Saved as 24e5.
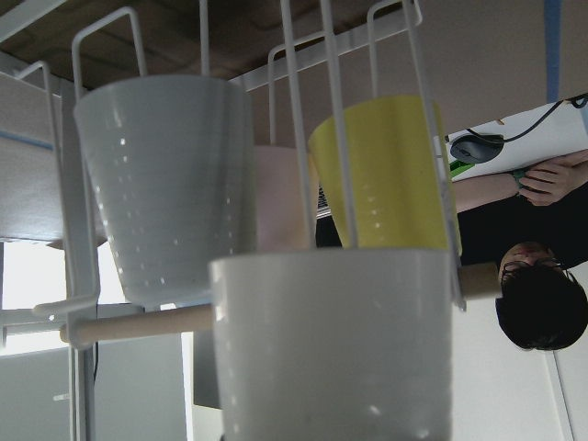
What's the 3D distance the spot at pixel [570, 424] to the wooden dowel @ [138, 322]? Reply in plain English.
Going straight from the spot at pixel [570, 424] to the wooden dowel @ [138, 322] covers 235.1cm.
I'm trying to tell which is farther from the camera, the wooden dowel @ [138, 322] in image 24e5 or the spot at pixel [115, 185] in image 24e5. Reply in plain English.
Of the wooden dowel @ [138, 322] in image 24e5 and the spot at pixel [115, 185] in image 24e5, the one with the larger depth is the wooden dowel @ [138, 322] in image 24e5.
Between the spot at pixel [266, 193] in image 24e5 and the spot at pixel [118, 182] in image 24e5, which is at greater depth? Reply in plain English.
Looking at the spot at pixel [266, 193] in image 24e5 and the spot at pixel [118, 182] in image 24e5, the one further back is the spot at pixel [266, 193] in image 24e5.
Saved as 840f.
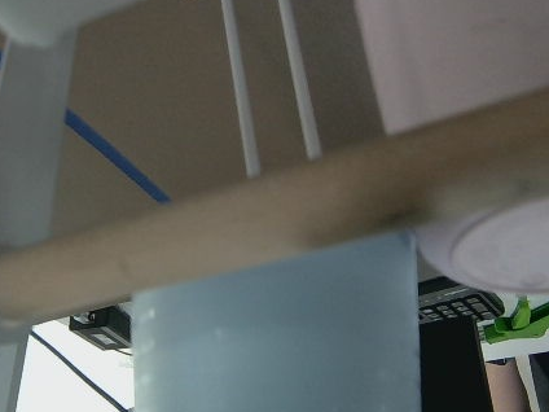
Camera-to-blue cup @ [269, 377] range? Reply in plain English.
The scene depth at the blue cup @ [269, 377] is 9.9cm.
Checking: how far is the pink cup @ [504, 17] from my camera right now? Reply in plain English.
The picture puts the pink cup @ [504, 17] at a depth of 12.5cm.
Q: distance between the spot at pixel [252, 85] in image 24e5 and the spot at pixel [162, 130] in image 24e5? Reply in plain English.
A string stretched from the spot at pixel [252, 85] in image 24e5 to the spot at pixel [162, 130] in image 24e5 would measure 16.0cm.
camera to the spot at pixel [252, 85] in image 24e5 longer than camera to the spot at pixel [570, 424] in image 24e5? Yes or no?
No.
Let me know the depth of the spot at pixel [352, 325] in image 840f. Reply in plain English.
From the lens, the spot at pixel [352, 325] in image 840f is about 10.5cm away.
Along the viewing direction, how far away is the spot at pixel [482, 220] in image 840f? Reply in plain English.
From where the picture was taken, the spot at pixel [482, 220] in image 840f is about 11.8cm away.
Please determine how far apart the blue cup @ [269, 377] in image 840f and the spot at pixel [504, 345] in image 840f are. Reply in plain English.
From the blue cup @ [269, 377] in image 840f to the spot at pixel [504, 345] in image 840f it is 96.2cm.
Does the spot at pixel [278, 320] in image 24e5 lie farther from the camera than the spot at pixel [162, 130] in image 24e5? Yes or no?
No.
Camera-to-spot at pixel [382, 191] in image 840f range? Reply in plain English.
The z-distance from the camera to the spot at pixel [382, 191] in image 840f is 7.9cm.
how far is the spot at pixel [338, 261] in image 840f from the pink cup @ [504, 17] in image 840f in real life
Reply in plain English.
A string stretched from the pink cup @ [504, 17] in image 840f to the spot at pixel [338, 261] in image 840f would measure 6.3cm.
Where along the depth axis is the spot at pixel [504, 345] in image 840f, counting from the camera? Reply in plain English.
The range from the camera to the spot at pixel [504, 345] in image 840f is 97.2cm.
